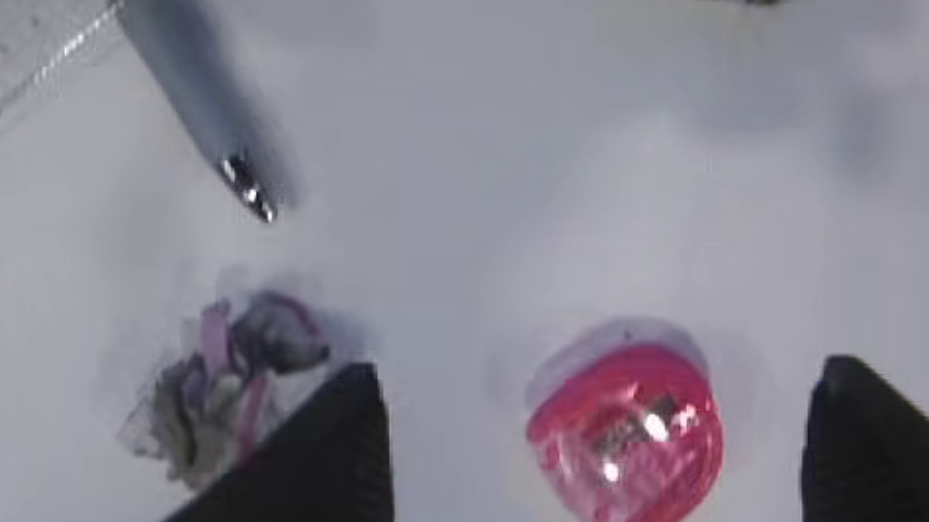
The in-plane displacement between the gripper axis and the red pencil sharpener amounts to 1 cm right and 6 cm down.
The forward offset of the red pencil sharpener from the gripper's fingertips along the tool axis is 7 cm.
